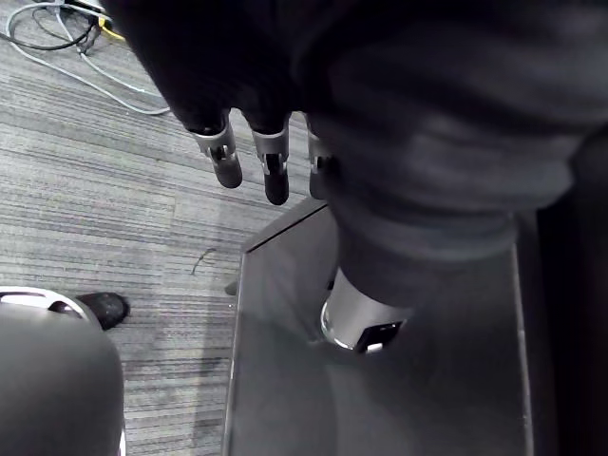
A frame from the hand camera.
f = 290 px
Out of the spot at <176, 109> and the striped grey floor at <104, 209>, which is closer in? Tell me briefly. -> That's the spot at <176, 109>.
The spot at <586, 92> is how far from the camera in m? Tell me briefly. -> The camera is 0.043 metres from the spot at <586, 92>.
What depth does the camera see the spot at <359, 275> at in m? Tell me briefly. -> 0.087 metres, roughly.
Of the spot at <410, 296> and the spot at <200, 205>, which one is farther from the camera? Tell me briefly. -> Farther: the spot at <200, 205>
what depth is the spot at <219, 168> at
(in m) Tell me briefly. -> Approximately 0.163 metres.
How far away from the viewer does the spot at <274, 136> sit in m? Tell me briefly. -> Looks like 0.133 metres.
